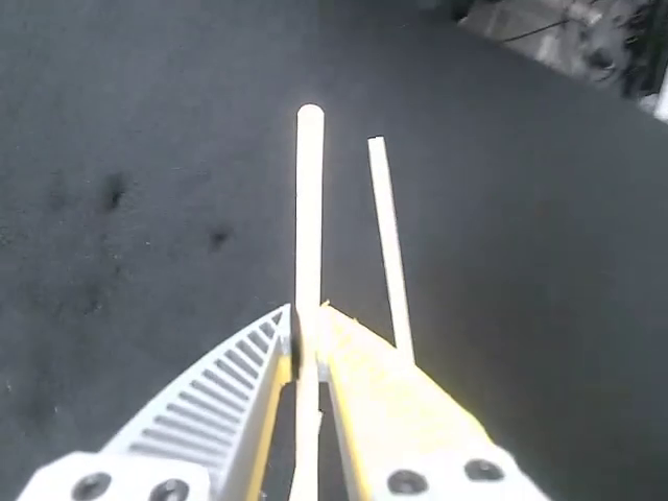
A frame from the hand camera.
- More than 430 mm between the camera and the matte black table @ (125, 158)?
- no
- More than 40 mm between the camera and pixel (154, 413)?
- yes
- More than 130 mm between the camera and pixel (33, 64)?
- yes
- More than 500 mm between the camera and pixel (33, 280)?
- no
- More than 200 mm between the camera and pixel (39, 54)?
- yes
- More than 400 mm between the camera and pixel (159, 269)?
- no
